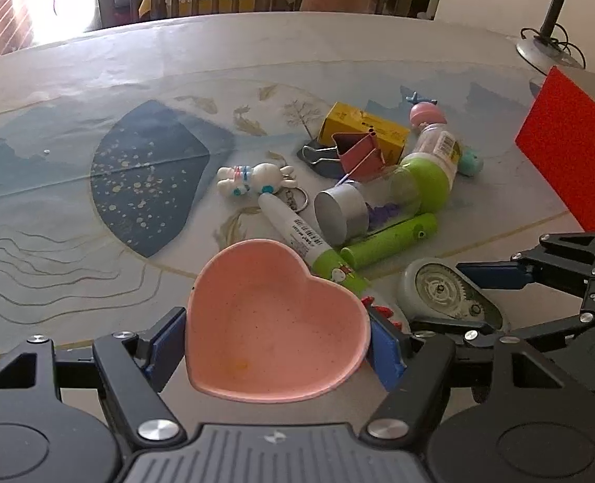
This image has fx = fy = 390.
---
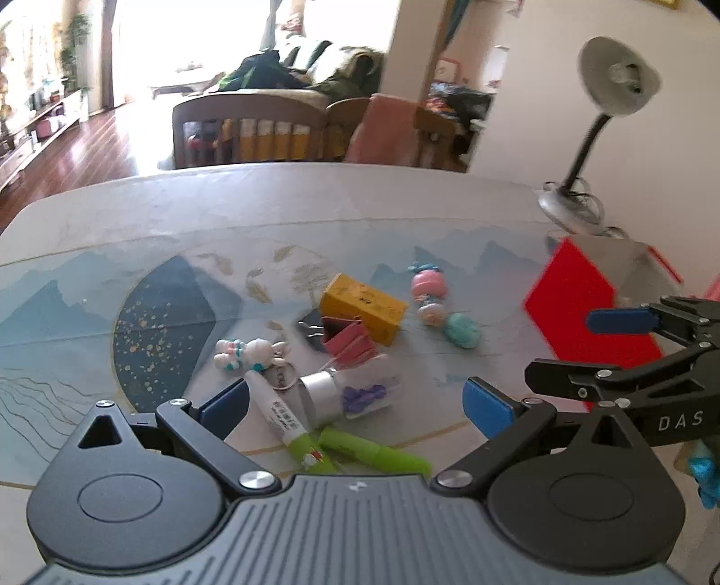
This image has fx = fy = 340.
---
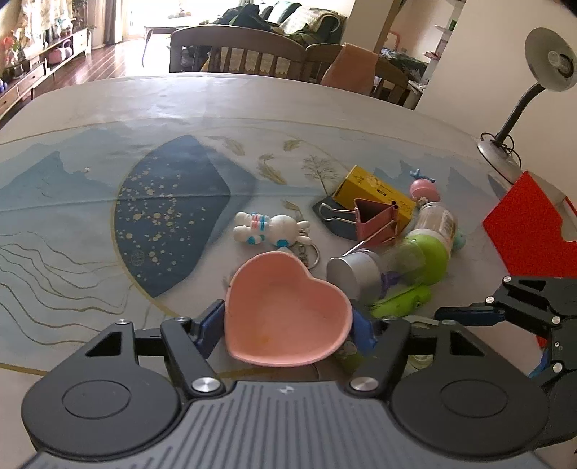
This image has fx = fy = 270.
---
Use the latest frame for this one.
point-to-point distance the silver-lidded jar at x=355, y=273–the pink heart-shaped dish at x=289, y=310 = 4.6 centimetres
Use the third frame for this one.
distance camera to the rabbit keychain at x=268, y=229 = 18.9 centimetres
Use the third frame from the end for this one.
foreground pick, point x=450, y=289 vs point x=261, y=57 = point x=450, y=289
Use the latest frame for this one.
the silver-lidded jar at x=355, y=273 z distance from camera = 15.7 centimetres
